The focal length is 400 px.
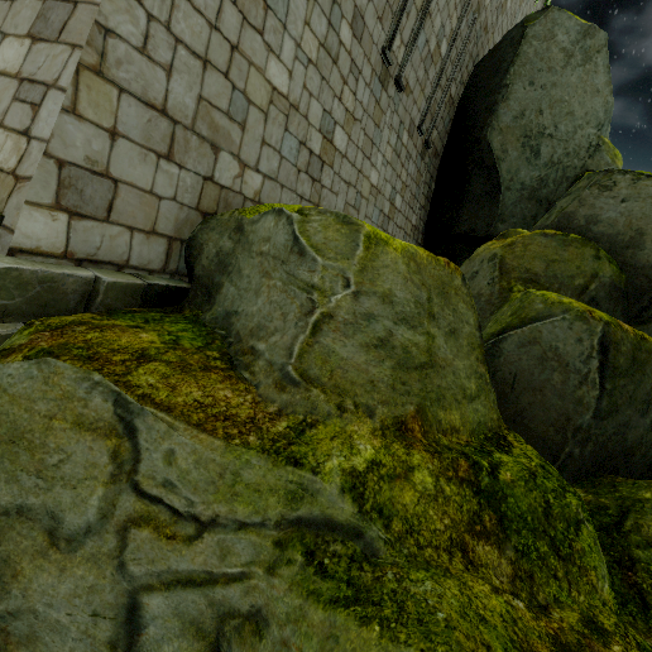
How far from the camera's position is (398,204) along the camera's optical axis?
1029 cm

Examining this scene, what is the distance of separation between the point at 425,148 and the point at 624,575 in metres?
11.1

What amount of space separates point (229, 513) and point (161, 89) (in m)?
3.55

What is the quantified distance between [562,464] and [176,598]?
2.75 m

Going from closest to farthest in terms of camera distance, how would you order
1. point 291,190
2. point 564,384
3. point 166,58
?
point 564,384 → point 166,58 → point 291,190

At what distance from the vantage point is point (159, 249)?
3.91 meters

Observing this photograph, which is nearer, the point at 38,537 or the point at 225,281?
the point at 38,537

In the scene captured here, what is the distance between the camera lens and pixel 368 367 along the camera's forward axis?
2.25 m

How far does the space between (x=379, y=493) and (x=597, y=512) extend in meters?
1.92

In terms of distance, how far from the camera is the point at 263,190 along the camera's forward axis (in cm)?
513

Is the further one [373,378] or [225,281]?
[225,281]

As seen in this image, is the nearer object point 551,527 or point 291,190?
point 551,527

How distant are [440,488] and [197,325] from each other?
2.16m

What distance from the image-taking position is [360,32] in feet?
21.0

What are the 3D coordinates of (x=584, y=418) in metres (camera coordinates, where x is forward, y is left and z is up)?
(3.07, -1.91, -0.68)

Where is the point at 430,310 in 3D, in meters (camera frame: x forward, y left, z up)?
(2.55, -0.65, 0.11)

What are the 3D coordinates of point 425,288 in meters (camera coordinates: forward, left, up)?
(2.59, -0.63, 0.25)

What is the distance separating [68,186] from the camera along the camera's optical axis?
2985mm

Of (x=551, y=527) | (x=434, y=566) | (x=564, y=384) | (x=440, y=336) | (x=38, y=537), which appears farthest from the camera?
(x=564, y=384)

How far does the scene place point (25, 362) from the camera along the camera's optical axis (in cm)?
192

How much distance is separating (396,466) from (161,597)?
1.07m

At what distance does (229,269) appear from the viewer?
11.4ft

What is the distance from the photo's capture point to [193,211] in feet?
13.7
